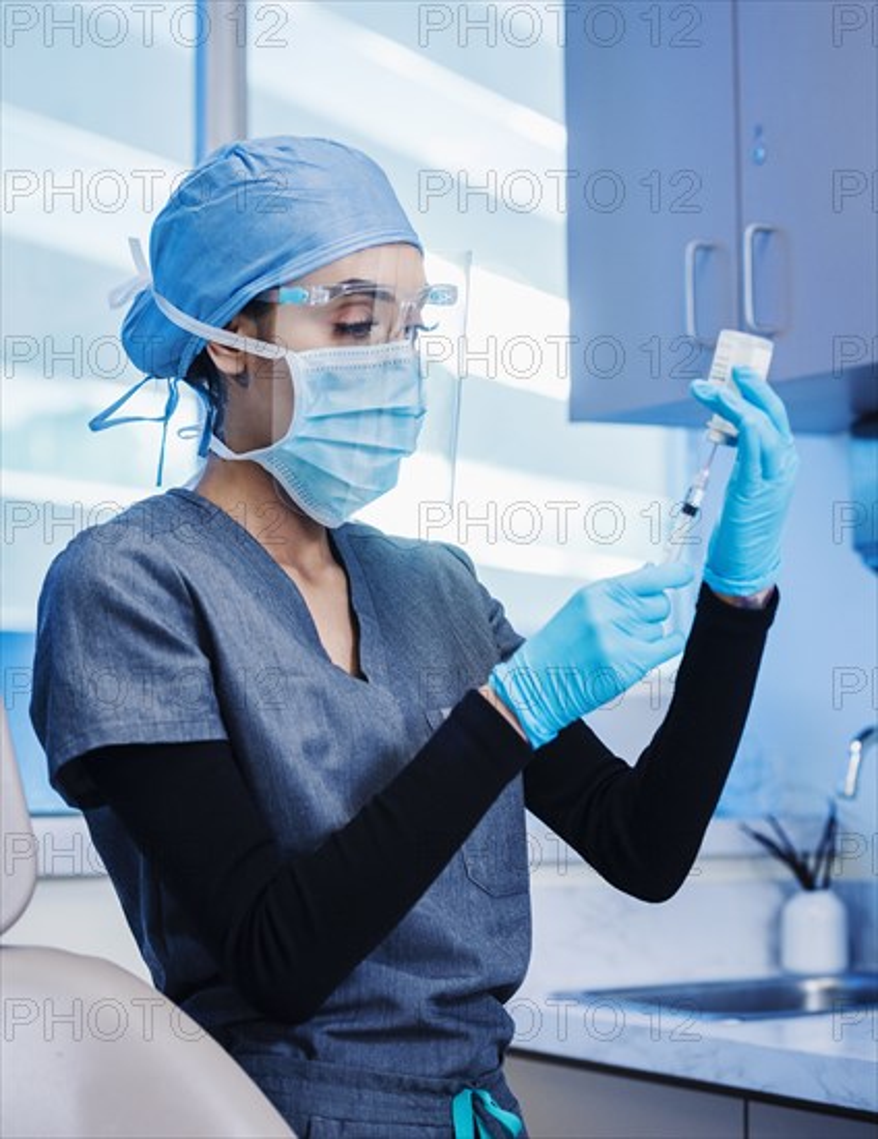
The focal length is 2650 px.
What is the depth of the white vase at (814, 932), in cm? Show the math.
Edges: (815, 890), (815, 975)
Actual size ≈ 8.9 cm
Size in pixels = 975 - 890 = 85 px
Depth = focal length * actual size / size in pixels = 2650 * 8.9 / 85 = 277.5 cm
